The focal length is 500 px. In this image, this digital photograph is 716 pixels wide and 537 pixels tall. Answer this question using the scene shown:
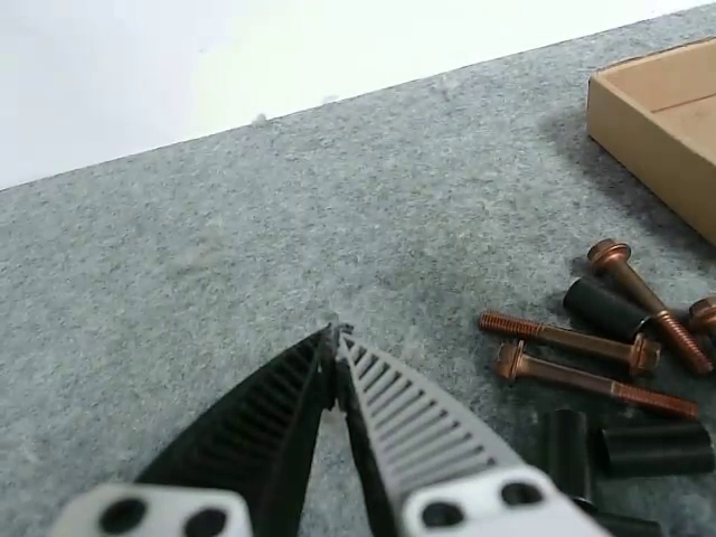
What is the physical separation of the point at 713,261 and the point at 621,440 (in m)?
0.12

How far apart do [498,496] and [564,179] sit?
25.6 centimetres

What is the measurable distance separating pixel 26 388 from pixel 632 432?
27.3 cm

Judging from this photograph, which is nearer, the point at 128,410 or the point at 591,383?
the point at 591,383

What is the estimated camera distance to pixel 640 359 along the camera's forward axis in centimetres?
19.3

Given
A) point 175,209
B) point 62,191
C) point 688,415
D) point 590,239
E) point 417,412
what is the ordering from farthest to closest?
point 62,191 > point 175,209 > point 590,239 > point 688,415 > point 417,412

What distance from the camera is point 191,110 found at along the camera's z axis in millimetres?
408

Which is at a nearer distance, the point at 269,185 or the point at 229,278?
the point at 229,278

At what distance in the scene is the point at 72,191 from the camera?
0.39 metres

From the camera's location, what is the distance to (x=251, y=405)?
104 millimetres

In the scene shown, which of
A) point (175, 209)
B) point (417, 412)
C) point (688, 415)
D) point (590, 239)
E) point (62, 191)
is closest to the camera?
point (417, 412)

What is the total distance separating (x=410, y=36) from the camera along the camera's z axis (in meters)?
0.40

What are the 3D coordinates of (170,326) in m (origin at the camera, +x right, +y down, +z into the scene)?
(-0.099, 0.029, 0.267)

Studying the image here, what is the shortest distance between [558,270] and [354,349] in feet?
0.52

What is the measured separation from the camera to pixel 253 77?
400 mm

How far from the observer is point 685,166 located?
24.1 centimetres

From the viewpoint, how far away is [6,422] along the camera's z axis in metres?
0.24

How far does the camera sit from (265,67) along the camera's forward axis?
397mm

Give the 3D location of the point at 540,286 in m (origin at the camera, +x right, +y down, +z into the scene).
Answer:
(0.087, 0.008, 0.242)

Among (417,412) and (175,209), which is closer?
(417,412)

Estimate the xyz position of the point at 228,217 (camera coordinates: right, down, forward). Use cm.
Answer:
(-8.4, -3.4, 32.8)

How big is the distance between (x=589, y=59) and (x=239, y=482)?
1.355 ft

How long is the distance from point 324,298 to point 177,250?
110mm
